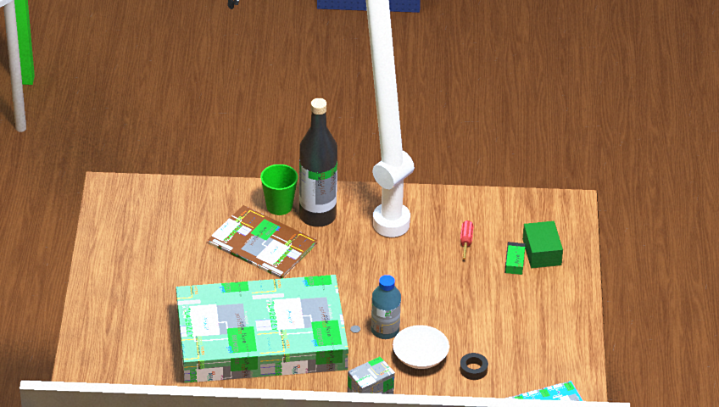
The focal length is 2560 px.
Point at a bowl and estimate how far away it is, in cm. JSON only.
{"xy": [420, 347], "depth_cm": 497.4}
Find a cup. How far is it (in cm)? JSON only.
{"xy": [279, 188], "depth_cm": 518.1}
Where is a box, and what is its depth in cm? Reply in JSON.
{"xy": [543, 244], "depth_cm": 513.0}
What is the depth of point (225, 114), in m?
6.73
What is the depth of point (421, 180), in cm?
655.3
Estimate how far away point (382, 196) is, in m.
5.16
